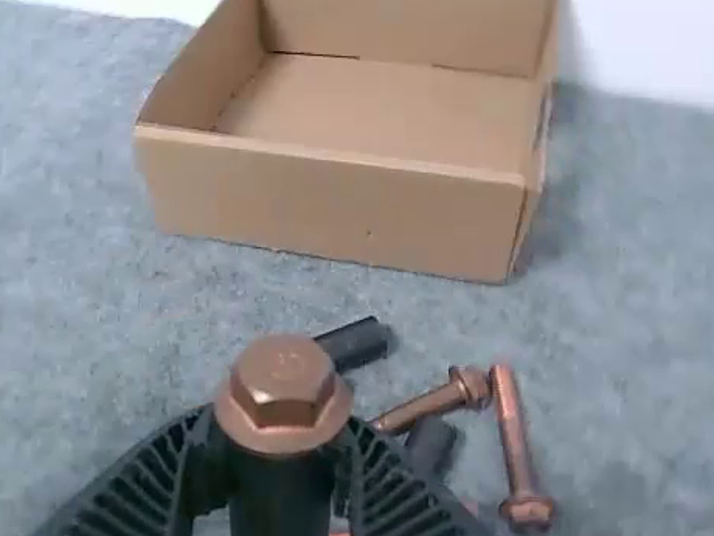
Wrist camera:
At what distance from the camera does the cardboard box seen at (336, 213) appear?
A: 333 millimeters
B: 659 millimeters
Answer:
A
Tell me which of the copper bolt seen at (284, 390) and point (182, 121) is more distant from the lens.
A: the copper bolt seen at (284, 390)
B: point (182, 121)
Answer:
B
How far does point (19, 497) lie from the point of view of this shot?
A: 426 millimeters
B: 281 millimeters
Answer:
B
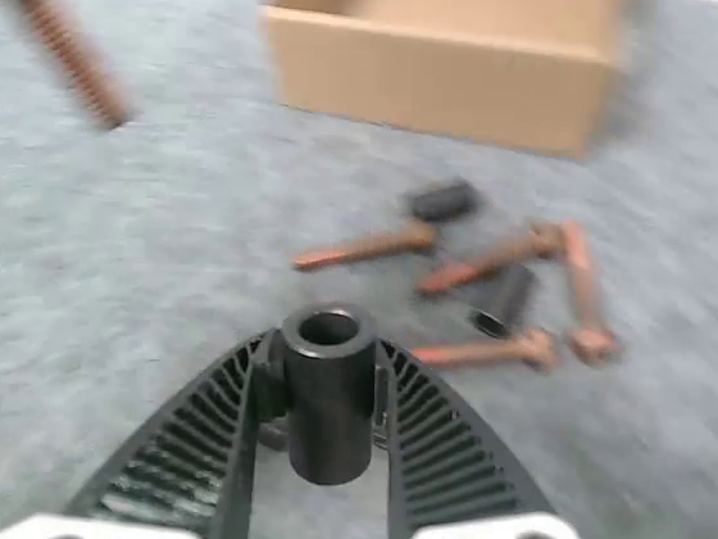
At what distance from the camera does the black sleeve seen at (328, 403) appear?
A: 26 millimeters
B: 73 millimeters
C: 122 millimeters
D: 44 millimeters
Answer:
C
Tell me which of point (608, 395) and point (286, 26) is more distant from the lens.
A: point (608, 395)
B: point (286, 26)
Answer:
B
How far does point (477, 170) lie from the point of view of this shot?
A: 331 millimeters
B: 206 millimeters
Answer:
A
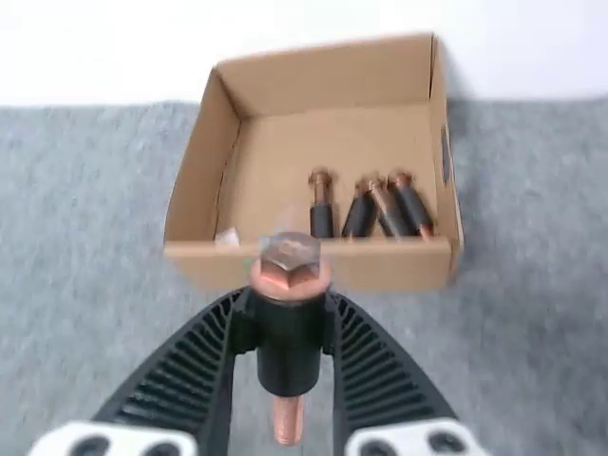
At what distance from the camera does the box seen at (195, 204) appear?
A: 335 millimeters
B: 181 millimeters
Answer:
A
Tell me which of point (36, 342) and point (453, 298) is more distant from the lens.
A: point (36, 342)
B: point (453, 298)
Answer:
A
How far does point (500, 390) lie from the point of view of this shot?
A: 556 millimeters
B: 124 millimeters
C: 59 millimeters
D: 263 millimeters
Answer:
D
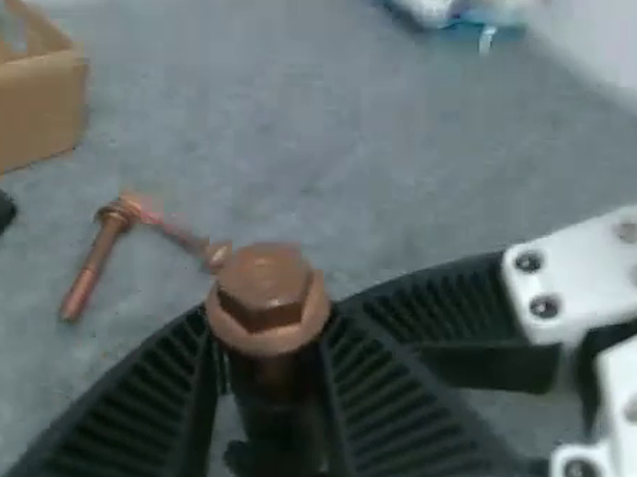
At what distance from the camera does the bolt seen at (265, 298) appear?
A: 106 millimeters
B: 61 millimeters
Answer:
A
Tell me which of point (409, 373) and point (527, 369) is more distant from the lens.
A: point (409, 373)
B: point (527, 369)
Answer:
B
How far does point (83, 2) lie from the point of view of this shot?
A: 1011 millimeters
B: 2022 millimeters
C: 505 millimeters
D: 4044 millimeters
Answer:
C
